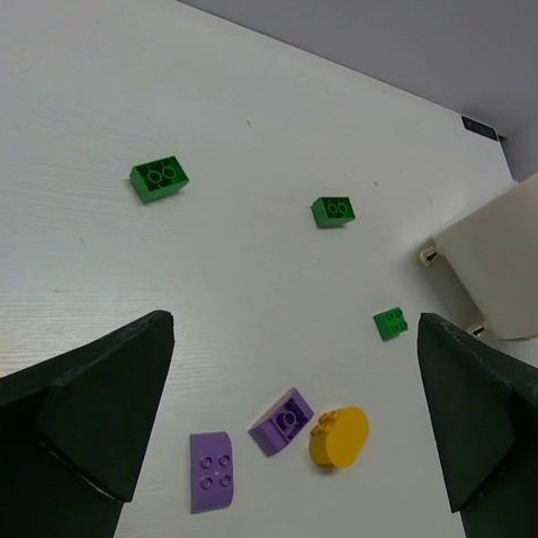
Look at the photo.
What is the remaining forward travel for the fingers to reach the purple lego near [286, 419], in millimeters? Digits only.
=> 80
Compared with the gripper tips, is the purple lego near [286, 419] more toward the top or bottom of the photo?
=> bottom
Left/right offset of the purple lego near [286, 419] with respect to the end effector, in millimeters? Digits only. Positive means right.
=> -17
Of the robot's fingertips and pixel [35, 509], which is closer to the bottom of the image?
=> pixel [35, 509]
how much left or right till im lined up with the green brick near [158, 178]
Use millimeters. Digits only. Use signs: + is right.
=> -147
